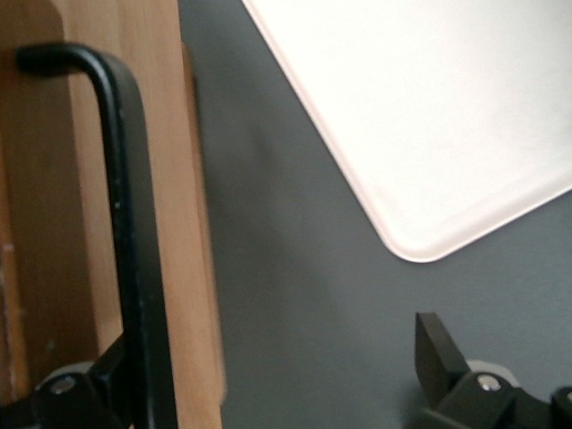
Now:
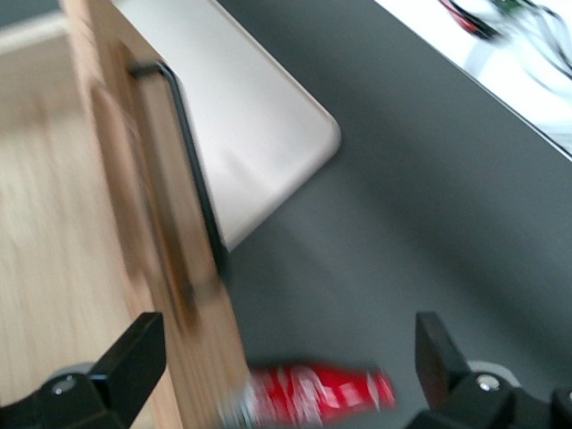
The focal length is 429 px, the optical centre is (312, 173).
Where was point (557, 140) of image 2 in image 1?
out of view
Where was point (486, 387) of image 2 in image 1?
on the gripper
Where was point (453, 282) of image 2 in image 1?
out of view
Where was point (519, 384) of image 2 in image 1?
on the gripper
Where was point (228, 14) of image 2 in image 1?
out of view
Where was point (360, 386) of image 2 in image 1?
out of view
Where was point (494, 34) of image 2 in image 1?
out of view
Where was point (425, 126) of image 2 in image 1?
out of view
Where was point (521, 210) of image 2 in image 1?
out of view
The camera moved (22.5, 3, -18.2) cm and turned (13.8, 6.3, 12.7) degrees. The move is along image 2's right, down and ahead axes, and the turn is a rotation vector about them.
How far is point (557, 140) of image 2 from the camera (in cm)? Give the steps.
In image 1: out of view, so can't triangulate
Depth by eye ≈ 52.0 cm
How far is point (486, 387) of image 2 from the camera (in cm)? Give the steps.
In image 1: it moves with the camera, so can't triangulate
Depth by eye ≈ 9.3 cm
